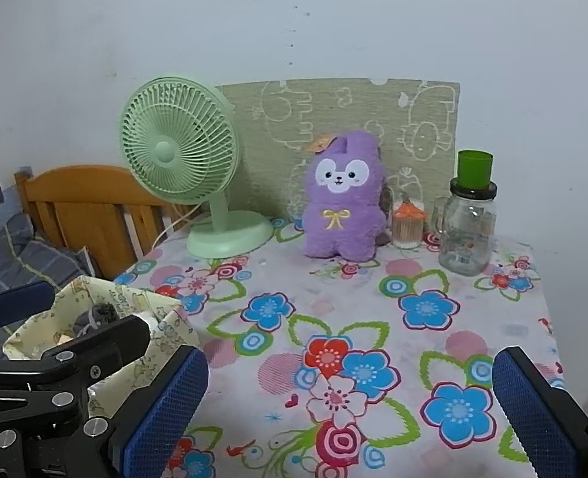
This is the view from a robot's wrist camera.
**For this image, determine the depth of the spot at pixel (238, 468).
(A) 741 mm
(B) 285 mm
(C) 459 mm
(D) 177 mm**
B

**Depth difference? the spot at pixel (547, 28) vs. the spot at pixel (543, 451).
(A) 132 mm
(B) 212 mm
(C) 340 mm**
C

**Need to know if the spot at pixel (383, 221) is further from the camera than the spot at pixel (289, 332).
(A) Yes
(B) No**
A

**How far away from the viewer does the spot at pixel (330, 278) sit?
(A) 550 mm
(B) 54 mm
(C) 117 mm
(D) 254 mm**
A

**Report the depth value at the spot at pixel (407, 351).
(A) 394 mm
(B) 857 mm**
A

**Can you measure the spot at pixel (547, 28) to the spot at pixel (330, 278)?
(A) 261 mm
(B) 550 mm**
B

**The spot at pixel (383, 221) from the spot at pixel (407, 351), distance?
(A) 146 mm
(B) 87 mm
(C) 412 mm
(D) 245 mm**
D

